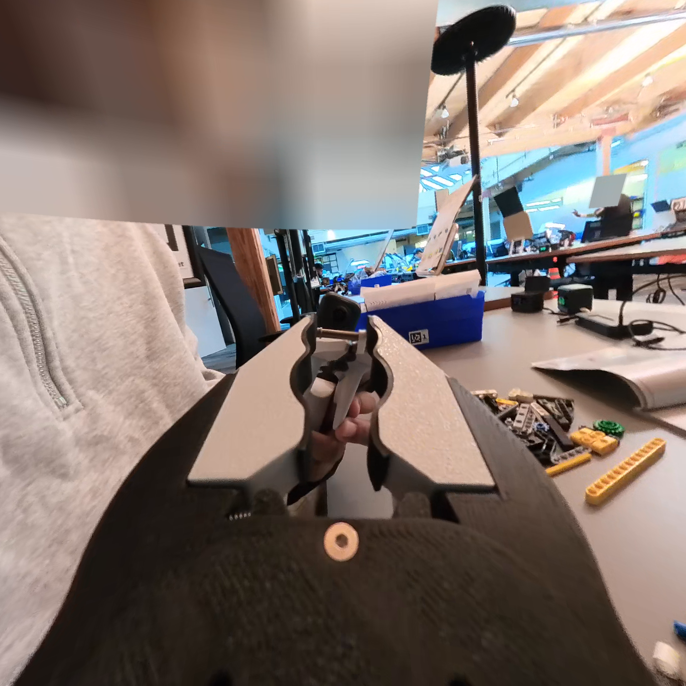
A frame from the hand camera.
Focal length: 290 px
I'd like to know which is nearer the camera: pixel (x=118, y=284) or pixel (x=571, y=393).
(a) pixel (x=571, y=393)
(b) pixel (x=118, y=284)
Answer: (b) pixel (x=118, y=284)
Which is the more distant of pixel (x=572, y=62) and pixel (x=272, y=290)?
(a) pixel (x=272, y=290)
(b) pixel (x=572, y=62)
Answer: (b) pixel (x=572, y=62)
camera to pixel (x=180, y=556) distance pls
(a) 48 mm
(b) 26 mm
Answer: (a) 48 mm
What is the Euclidean distance between pixel (x=630, y=61) and pixel (x=572, y=62)?
(a) 3057 mm
(b) 609 mm
(c) 1043 mm
(d) 1785 mm
Answer: (c) 1043 mm
Pixel (x=660, y=684) vs pixel (x=630, y=61), which is nearer the lens?
(a) pixel (x=660, y=684)
(b) pixel (x=630, y=61)
Answer: (a) pixel (x=660, y=684)
How far are pixel (x=660, y=684) and pixel (x=180, y=556) from each other?
(a) 292 mm
(b) 198 mm
Answer: (b) 198 mm
